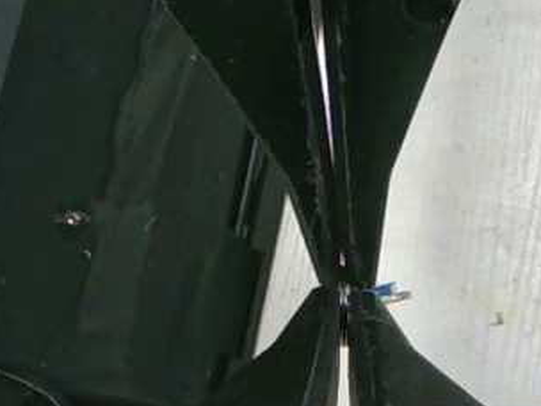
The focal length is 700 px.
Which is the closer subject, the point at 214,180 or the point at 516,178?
the point at 516,178

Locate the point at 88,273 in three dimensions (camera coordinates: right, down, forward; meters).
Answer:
(-0.086, 0.034, 0.349)

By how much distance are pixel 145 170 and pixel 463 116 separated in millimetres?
157

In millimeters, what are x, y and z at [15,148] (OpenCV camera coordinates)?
(-127, -27, 371)

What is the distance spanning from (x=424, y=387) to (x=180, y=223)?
0.861ft

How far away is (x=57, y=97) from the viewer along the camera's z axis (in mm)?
372

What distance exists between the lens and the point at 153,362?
33.4 centimetres

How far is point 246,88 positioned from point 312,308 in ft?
0.156

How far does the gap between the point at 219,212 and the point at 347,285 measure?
19.9 cm

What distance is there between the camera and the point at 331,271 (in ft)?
0.478

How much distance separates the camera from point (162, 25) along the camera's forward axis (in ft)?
1.207

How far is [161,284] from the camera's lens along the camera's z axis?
1.118 ft

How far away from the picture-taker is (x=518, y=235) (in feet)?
1.011

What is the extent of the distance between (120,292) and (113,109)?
0.092 metres

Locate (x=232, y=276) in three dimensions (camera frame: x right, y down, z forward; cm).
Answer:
(-1.7, 3.5, 33.6)

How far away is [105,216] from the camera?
0.353m

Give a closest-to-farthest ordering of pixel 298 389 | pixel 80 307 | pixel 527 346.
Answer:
pixel 298 389, pixel 527 346, pixel 80 307

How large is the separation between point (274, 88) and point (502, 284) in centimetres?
23.2

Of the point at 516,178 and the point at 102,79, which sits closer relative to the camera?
the point at 516,178

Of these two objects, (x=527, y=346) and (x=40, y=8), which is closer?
(x=527, y=346)

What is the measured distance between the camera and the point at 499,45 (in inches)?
12.91

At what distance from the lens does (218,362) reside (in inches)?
12.95

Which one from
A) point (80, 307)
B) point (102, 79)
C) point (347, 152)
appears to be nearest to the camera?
point (347, 152)
